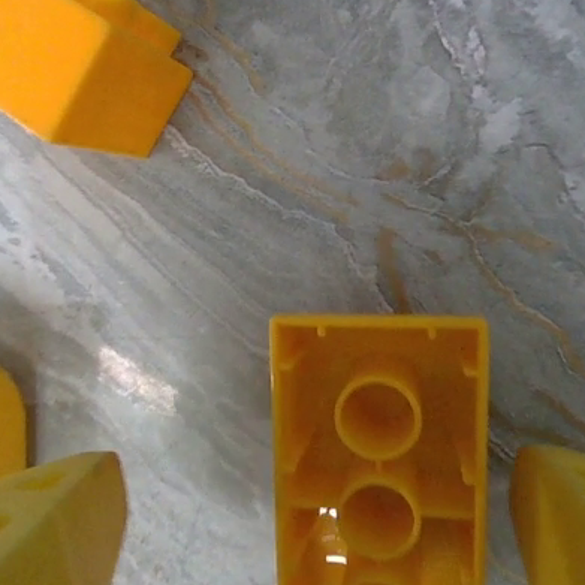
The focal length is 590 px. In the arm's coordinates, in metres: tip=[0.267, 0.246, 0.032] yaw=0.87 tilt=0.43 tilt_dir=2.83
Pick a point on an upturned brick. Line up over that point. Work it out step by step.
Upturned brick: pixel (379, 391)
Going straight down, the gripper lands at: (320, 476)
Offset right in the image ≈ 0.010 m
Offset up in the image ≈ 0.013 m
Image right, in the arm's axes = (cos(yaw), sin(yaw)) = (cos(0.87), sin(0.87)) = (0.645, 0.764)
Image up, in the arm's axes = (-sin(yaw), cos(yaw)) = (-0.764, 0.645)
Move = offset right × image right + offset up × image up = 0.010 × (0.645, 0.764) + 0.013 × (-0.764, 0.645) = (-0.003, 0.016) m
New position = tip + move = (0.267, 0.246) + (-0.003, 0.016) = (0.264, 0.262) m
Distance to move = √((-0.003)² + 0.016²) = 0.016 m
Lined up before moving (within 0.02 m)? 0.016 < 0.02, so yes
